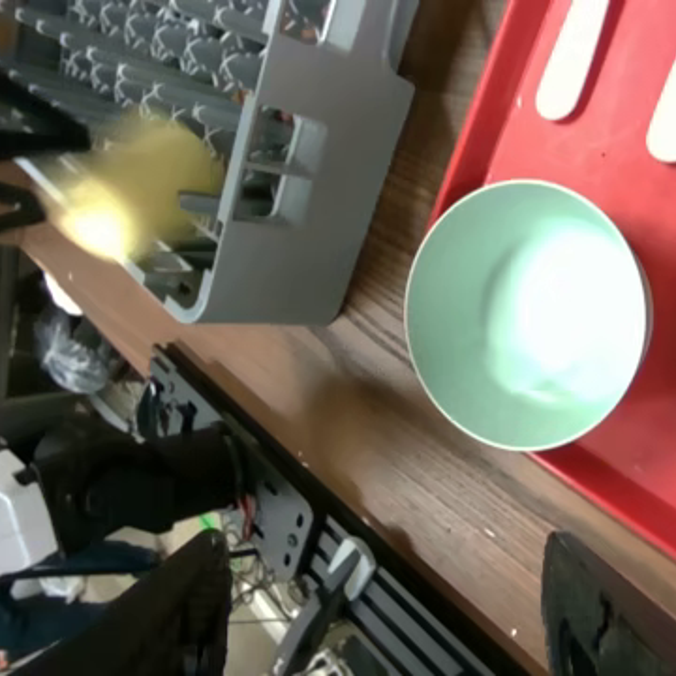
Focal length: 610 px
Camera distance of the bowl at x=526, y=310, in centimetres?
In this image, the depth of the bowl at x=526, y=310 is roughly 31.2 centimeters.
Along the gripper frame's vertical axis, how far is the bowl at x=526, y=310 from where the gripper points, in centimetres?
The up/down move of the end effector in its own frame that lines it up with the bowl at x=526, y=310 is 4.7 centimeters down.
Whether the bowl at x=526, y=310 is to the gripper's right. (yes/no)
Yes
